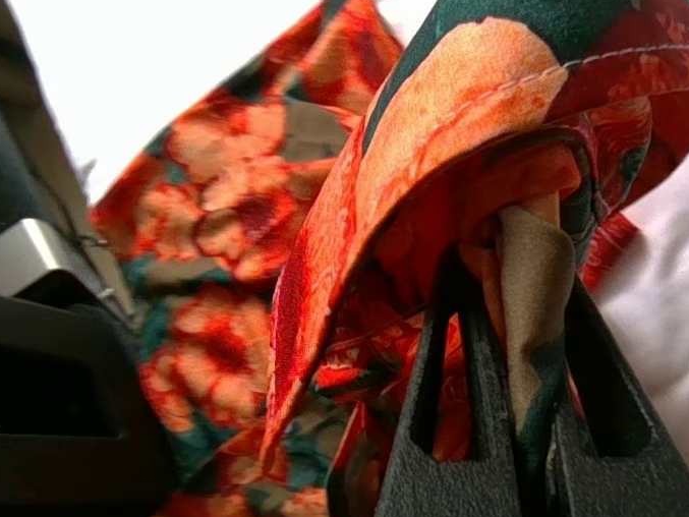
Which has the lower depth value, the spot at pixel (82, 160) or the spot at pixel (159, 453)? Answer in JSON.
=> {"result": "spot at pixel (159, 453)"}
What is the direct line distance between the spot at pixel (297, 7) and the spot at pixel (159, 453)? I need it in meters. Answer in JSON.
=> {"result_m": 0.338}
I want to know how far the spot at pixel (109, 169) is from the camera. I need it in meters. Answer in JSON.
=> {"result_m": 0.572}
